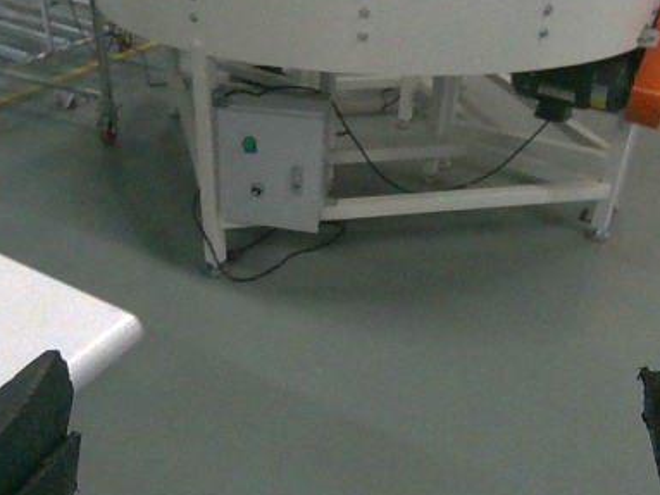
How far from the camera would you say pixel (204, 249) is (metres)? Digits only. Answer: 1.85
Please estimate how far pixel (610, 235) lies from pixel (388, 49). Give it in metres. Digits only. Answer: 1.05
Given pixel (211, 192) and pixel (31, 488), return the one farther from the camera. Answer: pixel (211, 192)
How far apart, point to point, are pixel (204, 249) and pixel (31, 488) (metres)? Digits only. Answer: 1.79
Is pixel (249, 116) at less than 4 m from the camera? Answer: Yes.
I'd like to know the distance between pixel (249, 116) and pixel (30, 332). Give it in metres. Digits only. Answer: 1.17
